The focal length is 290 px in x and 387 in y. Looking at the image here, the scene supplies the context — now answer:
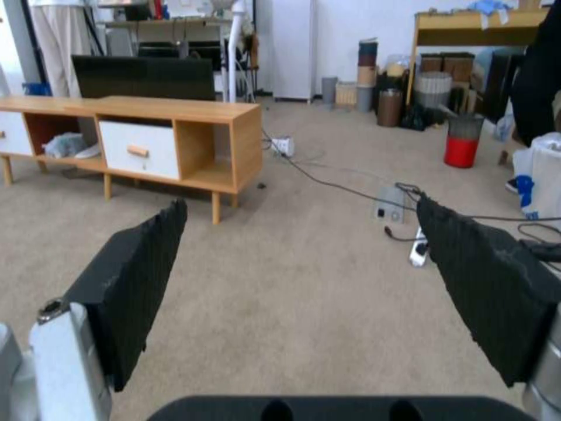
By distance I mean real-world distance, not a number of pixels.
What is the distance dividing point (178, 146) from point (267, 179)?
64.6 centimetres

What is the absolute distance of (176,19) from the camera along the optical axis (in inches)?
95.12

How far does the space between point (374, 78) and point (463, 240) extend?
3.629m

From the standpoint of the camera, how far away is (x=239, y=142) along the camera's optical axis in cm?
125.3

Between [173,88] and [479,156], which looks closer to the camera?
[173,88]

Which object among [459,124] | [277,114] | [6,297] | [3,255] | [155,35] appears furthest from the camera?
[277,114]

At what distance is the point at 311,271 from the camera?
1103mm

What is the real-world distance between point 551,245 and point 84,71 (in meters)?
2.542

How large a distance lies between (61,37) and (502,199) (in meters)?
3.063

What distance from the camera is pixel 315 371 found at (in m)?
0.768

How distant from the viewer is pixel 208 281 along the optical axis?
1.063 m

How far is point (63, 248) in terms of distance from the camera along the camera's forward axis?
123.2 cm

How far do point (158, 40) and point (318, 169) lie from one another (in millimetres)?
1909

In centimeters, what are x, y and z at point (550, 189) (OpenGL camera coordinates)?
(124.2, 7.6, -130.1)

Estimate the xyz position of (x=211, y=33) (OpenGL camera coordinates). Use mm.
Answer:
(-647, 1238, -2624)

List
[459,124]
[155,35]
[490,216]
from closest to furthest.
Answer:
[490,216], [459,124], [155,35]

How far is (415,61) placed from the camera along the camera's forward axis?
2.922 meters

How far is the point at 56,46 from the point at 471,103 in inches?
161.38

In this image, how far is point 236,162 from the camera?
1.240 meters

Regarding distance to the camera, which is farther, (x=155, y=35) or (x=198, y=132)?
(x=155, y=35)

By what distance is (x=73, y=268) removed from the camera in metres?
1.129

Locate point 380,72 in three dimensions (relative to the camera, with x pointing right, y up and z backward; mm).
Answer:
(1202, 1267, -3445)

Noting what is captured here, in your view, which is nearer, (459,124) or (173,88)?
(173,88)
